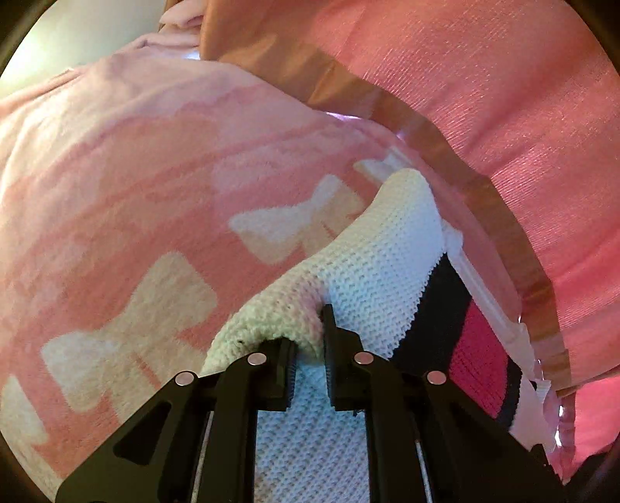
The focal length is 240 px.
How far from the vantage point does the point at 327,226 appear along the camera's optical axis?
0.18 meters

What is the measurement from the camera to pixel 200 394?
0.208 feet

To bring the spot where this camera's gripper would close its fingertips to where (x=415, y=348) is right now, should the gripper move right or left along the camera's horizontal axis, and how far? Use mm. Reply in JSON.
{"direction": "right", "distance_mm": 72}

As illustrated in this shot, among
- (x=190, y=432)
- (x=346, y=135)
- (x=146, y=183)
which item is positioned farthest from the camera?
(x=346, y=135)

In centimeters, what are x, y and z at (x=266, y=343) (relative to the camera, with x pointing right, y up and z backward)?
(-1.7, -3.7, -9.1)

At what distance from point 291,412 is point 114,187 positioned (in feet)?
0.56

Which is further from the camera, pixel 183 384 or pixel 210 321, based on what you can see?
pixel 210 321

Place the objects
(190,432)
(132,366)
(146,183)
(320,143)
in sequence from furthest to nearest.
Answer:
(320,143) > (146,183) > (132,366) > (190,432)

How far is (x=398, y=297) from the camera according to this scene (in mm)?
141

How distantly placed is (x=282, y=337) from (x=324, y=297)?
0.03 meters

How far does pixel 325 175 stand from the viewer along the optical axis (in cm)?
20.3

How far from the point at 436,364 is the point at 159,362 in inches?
6.86

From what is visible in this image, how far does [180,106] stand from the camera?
0.17 metres

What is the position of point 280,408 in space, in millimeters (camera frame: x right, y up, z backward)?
(-9, -51, -65)

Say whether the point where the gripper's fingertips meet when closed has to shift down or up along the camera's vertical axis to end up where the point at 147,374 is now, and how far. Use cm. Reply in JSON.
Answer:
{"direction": "down", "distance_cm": 2.5}

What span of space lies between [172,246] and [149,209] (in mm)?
31

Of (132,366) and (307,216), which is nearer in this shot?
(132,366)

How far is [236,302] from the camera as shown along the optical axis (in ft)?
0.40

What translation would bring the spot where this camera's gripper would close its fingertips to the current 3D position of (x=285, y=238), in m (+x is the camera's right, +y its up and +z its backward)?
(-0.015, 0.044, -0.025)

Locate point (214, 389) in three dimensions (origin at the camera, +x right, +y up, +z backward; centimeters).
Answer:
(-3.2, -4.7, -6.6)

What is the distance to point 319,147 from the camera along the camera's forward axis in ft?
0.72

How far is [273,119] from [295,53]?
0.342ft

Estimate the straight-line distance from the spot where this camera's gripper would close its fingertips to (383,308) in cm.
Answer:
4.5

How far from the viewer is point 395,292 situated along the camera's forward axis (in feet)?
0.46

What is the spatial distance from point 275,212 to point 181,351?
107mm

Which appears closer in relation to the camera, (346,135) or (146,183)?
(146,183)

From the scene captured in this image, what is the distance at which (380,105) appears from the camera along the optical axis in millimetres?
229
